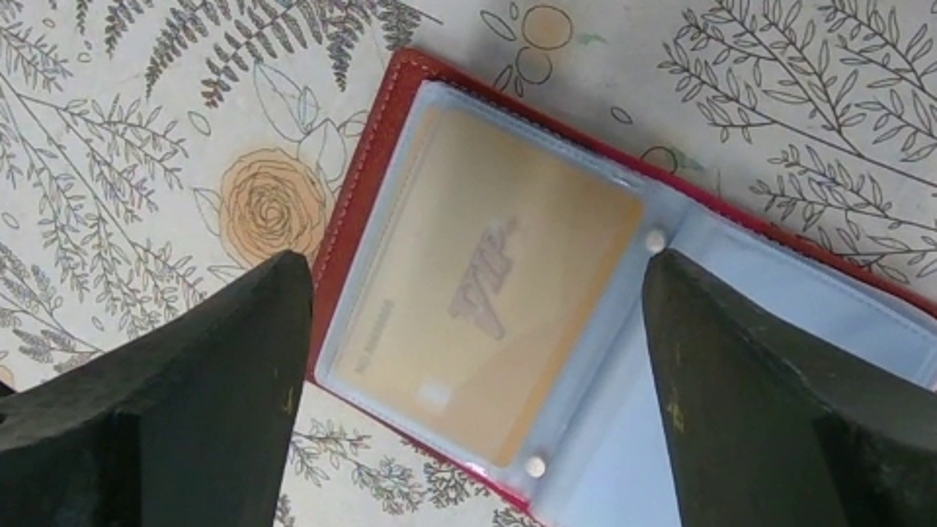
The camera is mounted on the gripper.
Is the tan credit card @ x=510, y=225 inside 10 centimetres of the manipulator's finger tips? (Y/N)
Y
